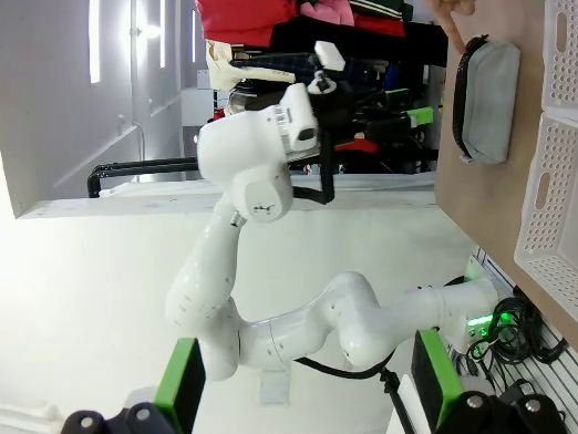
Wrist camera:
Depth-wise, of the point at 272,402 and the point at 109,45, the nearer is the point at 272,402.
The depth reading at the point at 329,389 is 2.3 m.
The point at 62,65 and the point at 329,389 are 2.7 m apart.
